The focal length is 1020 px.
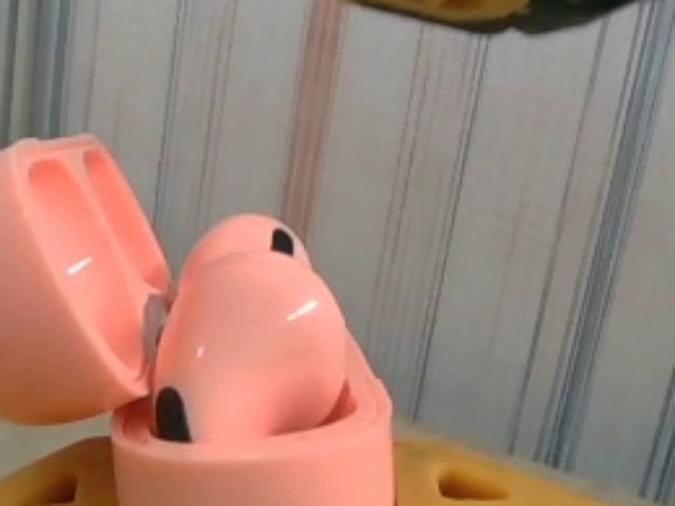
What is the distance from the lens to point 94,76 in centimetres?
80.6

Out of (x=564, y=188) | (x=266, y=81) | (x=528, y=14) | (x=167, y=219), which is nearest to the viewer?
(x=528, y=14)

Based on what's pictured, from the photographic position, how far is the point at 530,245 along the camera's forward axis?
73.4cm

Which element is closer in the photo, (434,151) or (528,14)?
(528,14)

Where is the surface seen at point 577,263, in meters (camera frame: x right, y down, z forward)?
(0.166, 0.005, 0.727)

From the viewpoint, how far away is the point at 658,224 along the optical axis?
27.63 inches

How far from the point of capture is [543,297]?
74.1 centimetres

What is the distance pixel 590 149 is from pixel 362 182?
16.6cm

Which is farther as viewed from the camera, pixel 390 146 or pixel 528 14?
pixel 390 146

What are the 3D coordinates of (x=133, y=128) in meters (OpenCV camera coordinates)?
(-0.166, -0.101, 0.808)

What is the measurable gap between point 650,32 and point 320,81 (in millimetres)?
233

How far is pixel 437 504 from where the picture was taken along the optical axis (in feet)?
0.28

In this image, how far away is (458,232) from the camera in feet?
2.46

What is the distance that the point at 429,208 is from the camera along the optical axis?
2.461ft

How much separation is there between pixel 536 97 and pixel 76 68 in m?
0.37

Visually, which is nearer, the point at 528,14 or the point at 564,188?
the point at 528,14

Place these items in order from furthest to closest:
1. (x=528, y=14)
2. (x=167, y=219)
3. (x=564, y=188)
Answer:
1. (x=167, y=219)
2. (x=564, y=188)
3. (x=528, y=14)

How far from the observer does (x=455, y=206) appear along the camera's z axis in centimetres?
74.3

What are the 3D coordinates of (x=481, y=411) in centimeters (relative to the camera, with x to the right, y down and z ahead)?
(10.5, 11.4, 78.1)

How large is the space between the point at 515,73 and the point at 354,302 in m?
0.21

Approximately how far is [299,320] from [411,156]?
2.188ft

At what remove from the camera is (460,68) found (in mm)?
714

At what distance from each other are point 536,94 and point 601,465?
27.0 centimetres
